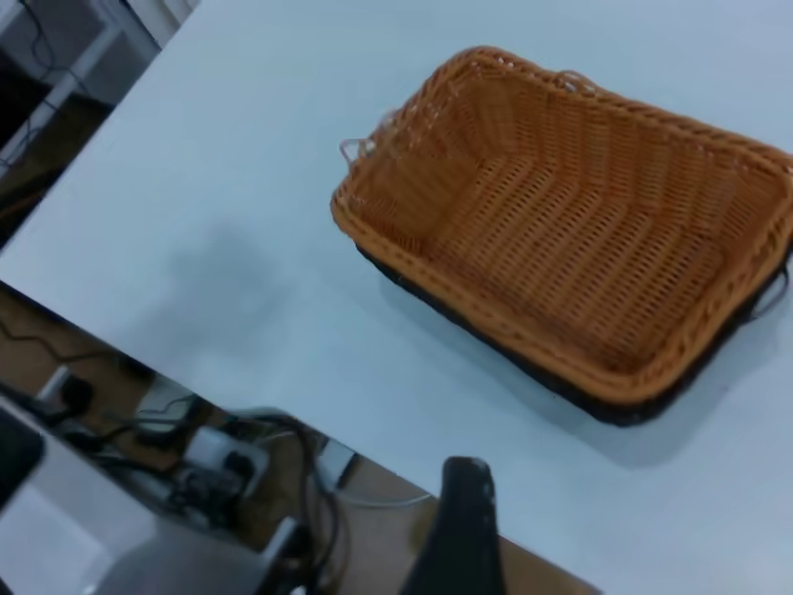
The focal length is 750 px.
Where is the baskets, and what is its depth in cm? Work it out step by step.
Location: (581, 237)
Opposite edges: (414, 94), (744, 323)
Span in the image = √((744 − 414)² + (323 − 94)²) = 402 px
Actual span ≈ 31.2 cm
Depth = focal length × actual span / span in the image = 750 × 31.2 / 402 = 58.2 cm
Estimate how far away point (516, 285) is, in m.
0.626
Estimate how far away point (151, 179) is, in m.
0.847
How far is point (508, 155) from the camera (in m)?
0.680
